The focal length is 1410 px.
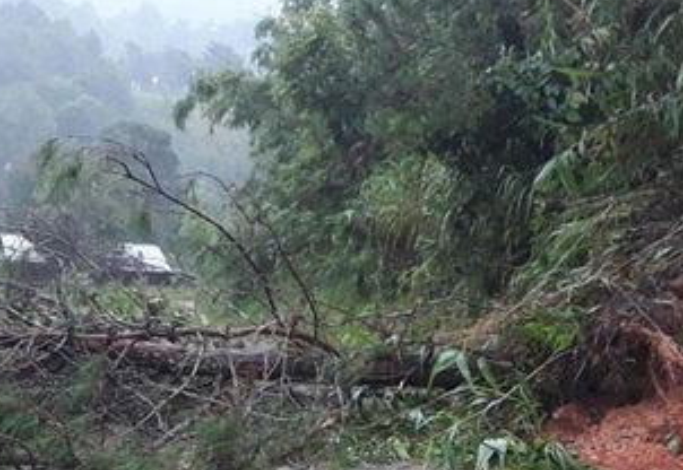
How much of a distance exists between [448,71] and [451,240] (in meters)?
1.49

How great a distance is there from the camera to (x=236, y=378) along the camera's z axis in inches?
342

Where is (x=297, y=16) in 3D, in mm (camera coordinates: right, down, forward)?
(-668, -3275, 21292)

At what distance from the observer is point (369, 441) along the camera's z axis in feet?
28.0

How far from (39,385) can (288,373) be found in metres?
1.67

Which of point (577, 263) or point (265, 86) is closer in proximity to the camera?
point (577, 263)

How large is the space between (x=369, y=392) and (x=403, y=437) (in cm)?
53

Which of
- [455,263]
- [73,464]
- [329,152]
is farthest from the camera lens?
[329,152]

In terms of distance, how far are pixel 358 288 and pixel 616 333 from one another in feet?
18.6

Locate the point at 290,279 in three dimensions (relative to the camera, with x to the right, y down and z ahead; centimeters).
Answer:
(-40, 34, 1095)

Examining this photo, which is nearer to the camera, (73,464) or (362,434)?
(73,464)

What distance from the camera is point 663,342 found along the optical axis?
824 centimetres

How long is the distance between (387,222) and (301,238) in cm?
295

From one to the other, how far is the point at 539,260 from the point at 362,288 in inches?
153

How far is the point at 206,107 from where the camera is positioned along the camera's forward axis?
71.8 ft

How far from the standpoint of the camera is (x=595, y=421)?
28.1 feet

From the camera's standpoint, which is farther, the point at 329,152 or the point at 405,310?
the point at 329,152

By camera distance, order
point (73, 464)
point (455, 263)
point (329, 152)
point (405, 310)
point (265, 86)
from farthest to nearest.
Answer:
point (265, 86)
point (329, 152)
point (455, 263)
point (405, 310)
point (73, 464)

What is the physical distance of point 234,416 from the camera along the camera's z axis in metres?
7.83

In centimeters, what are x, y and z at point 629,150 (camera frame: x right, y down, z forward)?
(199, -58, 987)

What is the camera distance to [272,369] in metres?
8.97

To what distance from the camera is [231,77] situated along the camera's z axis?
20.8 meters

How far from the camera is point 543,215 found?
11150 mm
